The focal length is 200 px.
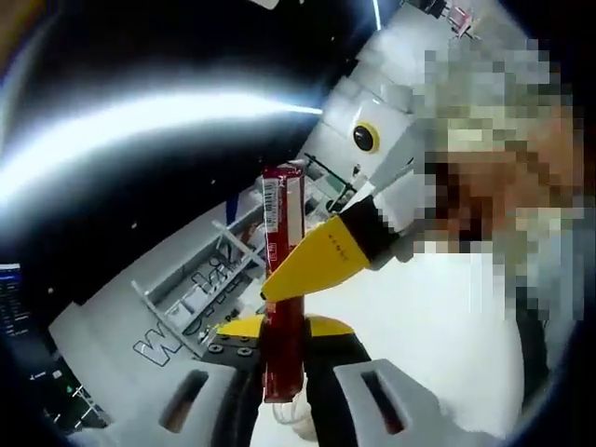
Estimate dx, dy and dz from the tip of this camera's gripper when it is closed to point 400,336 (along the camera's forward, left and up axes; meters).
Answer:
(0.120, -0.177, -0.127)

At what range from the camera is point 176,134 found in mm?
1815

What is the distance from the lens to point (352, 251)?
100 mm

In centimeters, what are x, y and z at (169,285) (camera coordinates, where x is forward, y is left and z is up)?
(214.0, 160.5, -77.6)

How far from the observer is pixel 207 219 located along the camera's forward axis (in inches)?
137.91

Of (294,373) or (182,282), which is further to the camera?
(182,282)

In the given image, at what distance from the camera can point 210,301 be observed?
6.818 feet

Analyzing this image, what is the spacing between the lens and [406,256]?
0.11 metres

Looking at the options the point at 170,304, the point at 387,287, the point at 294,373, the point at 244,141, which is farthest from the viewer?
the point at 244,141

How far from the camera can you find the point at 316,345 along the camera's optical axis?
7.5cm

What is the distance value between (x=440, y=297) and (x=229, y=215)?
3.96 metres

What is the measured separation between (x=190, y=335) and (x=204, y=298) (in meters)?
0.68

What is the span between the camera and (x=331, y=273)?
0.10 m

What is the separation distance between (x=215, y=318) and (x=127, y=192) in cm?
204.5

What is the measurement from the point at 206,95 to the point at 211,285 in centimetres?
262.8

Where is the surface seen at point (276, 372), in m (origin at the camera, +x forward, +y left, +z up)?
(0.096, 0.010, -0.090)

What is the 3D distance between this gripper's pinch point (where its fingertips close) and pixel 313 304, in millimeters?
669

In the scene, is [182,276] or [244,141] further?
[244,141]

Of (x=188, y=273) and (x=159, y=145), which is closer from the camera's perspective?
(x=159, y=145)

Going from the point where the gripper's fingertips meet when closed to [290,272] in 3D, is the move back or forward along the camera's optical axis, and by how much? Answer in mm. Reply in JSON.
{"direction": "back", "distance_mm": 23}

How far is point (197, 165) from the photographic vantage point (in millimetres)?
2549

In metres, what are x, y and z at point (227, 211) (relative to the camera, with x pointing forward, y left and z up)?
(3.888, 1.326, 0.293)

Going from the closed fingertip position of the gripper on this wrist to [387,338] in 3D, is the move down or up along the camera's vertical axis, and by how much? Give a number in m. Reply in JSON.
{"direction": "down", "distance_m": 0.141}

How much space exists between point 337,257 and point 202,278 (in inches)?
121.61

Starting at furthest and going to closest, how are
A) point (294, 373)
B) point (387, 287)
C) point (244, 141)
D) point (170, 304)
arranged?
point (244, 141)
point (170, 304)
point (387, 287)
point (294, 373)

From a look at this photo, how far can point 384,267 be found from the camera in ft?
1.53

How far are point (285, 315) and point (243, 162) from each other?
12.723 feet
